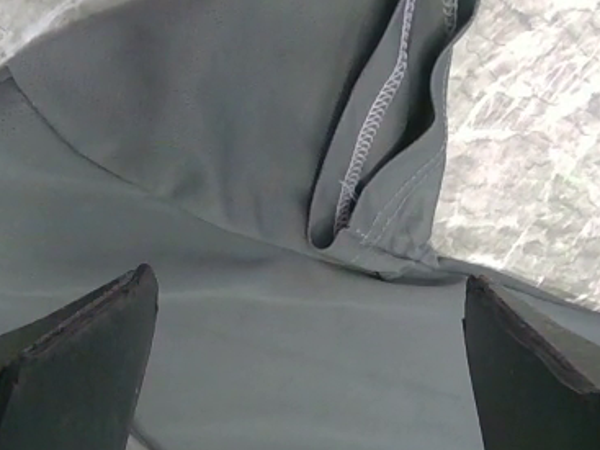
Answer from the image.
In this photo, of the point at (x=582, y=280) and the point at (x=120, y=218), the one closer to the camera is the point at (x=120, y=218).
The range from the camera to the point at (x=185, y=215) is 242 millimeters.
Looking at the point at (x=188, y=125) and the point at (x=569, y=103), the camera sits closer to the point at (x=188, y=125).
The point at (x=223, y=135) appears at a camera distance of 231 millimeters.
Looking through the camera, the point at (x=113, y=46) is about 202 millimeters away.
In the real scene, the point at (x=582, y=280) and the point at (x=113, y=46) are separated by 283 millimeters, point to point.
